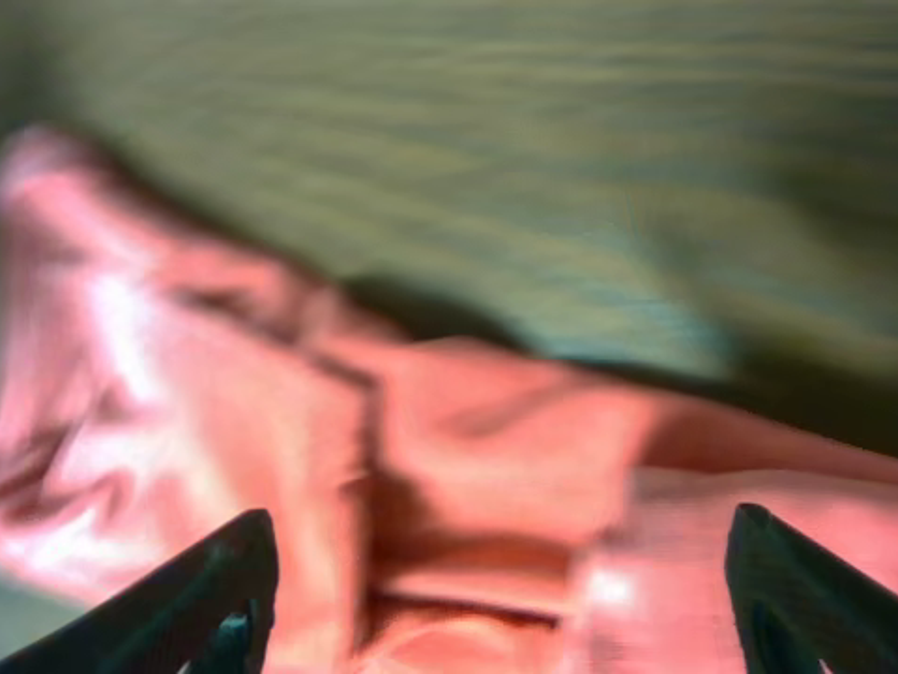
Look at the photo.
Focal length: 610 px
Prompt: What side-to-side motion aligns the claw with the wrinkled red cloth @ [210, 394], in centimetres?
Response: 10.1 left

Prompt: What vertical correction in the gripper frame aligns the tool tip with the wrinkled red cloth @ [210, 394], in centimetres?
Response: 3.5 down

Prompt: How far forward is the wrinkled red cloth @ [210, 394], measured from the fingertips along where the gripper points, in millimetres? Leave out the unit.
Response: 111

